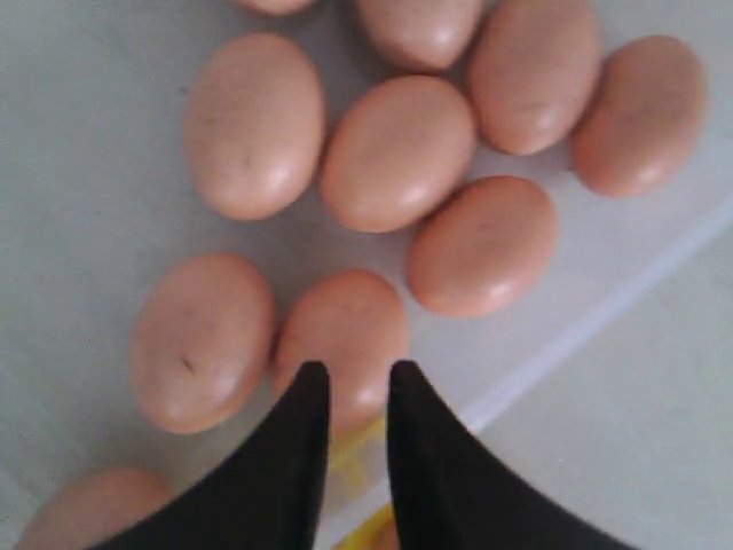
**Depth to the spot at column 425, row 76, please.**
Approximately 17.5 cm

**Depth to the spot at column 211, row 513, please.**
Approximately 6.6 cm

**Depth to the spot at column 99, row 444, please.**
Approximately 20.6 cm

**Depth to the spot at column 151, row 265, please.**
Approximately 20.3 cm

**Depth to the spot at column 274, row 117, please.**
Approximately 16.0 cm

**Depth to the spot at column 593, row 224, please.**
Approximately 22.9 cm

